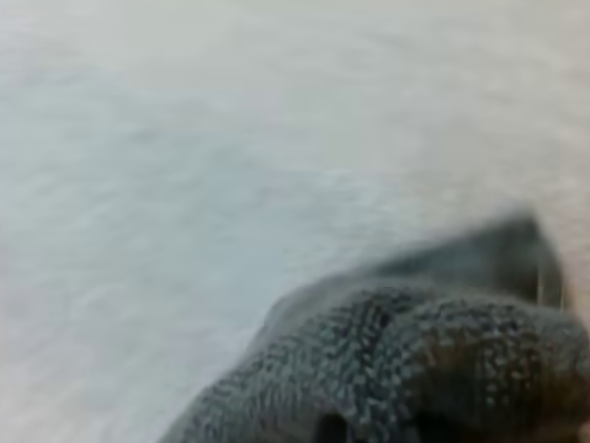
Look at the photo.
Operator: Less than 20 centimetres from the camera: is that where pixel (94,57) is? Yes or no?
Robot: no
